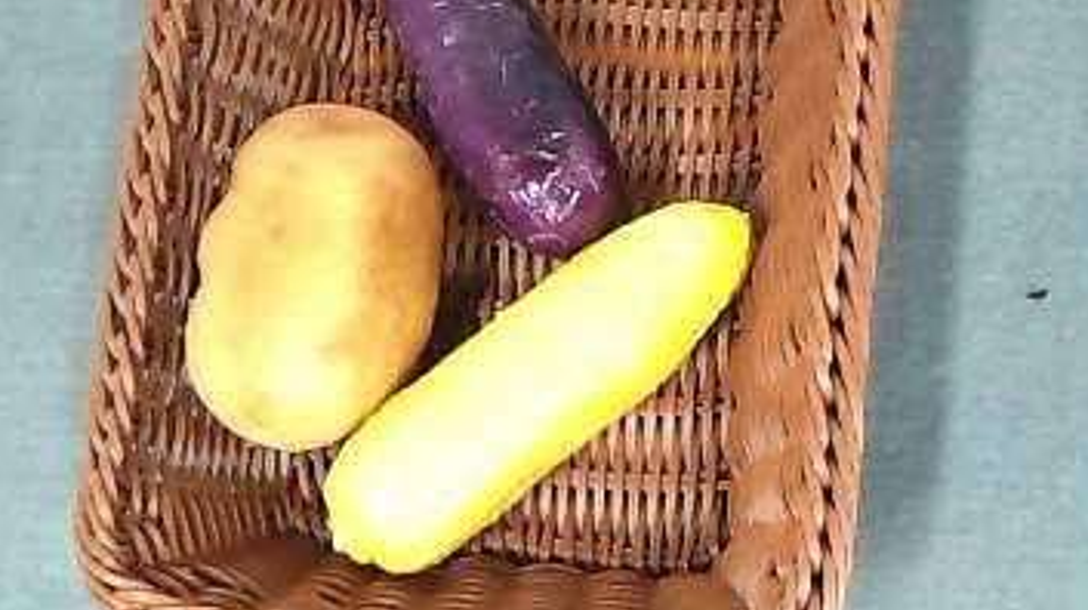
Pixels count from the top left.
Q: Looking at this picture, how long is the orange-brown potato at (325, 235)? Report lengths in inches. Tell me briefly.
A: The estimated length of the orange-brown potato at (325, 235) is 3.5 inches.
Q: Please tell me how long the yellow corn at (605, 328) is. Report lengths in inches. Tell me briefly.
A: The longest side of the yellow corn at (605, 328) is approximately 5.3 inches.
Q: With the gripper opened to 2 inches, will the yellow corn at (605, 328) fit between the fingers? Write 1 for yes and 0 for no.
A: 1
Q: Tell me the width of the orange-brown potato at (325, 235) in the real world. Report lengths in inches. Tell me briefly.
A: The real width of the orange-brown potato at (325, 235) is roughly 2.3 inches.
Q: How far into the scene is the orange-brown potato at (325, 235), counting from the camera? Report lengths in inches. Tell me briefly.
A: The orange-brown potato at (325, 235) is at a depth of 13.4 inches.
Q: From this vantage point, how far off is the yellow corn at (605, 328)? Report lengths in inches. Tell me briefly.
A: Looking through the camera, the yellow corn at (605, 328) is about 13.7 inches away.
